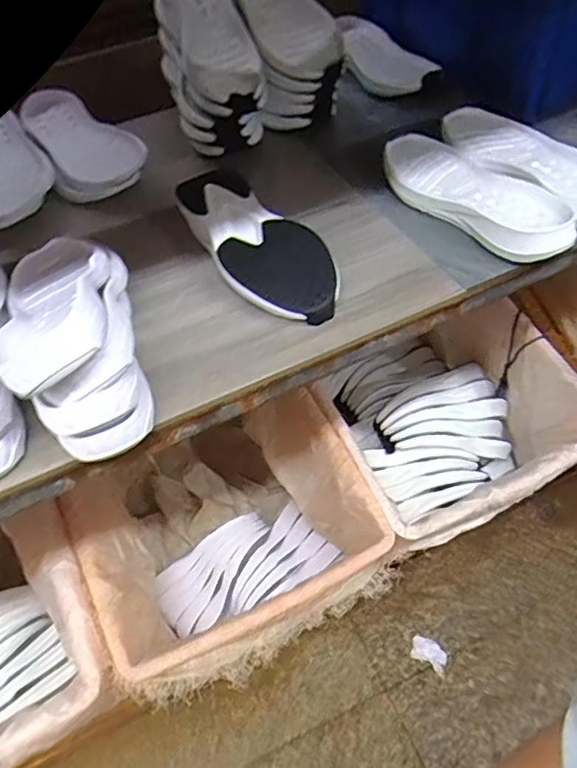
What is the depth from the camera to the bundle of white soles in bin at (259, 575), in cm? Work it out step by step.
Edges: (162, 612), (322, 535)
Actual size parallel to the image plane ≈ 36.7 cm
Apparent size = √((322 - 162)² + (612 - 535)²) = 178 px
Focal length ≈ 560 px
Distance from the camera = focal length × actual size / apparent size = 560 × 36.7 / 178 = 115.5 cm
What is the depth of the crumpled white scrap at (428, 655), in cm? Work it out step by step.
Edges: (412, 641), (446, 664)
Actual size parallel to the image plane ≈ 9.3 cm
Apparent size = √((446 - 412)² + (664 - 641)²) = 41 px
Distance from the camera = focal length × actual size / apparent size = 560 × 9.3 / 41 = 127.0 cm
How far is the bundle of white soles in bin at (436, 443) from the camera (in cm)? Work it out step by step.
Edges: (374, 477), (507, 401)
Actual size parallel to the image plane ≈ 33.0 cm
Apparent size = √((507 - 374)² + (477 - 401)²) = 153 px
Distance from the camera = focal length × actual size / apparent size = 560 × 33.0 / 153 = 120.8 cm
